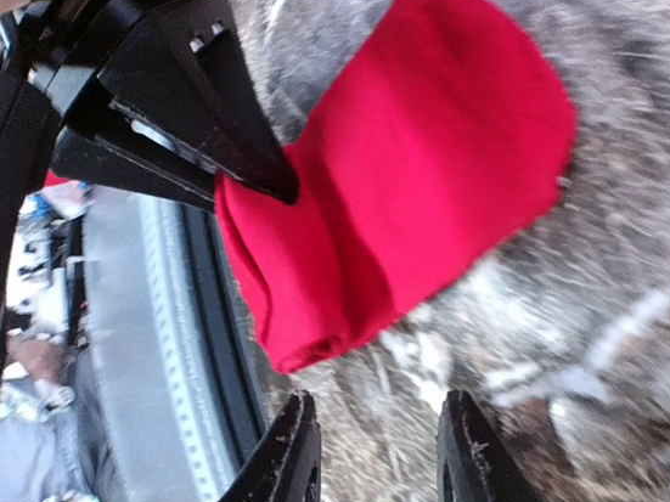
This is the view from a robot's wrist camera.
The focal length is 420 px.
Relative to the gripper, how far over to the left or right is the red sock located at <431, 154>? Give it in millimeters. Use signs: + is right.

12

The red sock located at <431, 154> — how far ahead of the fingertips along the approach axis? Give it in millimeters.

53

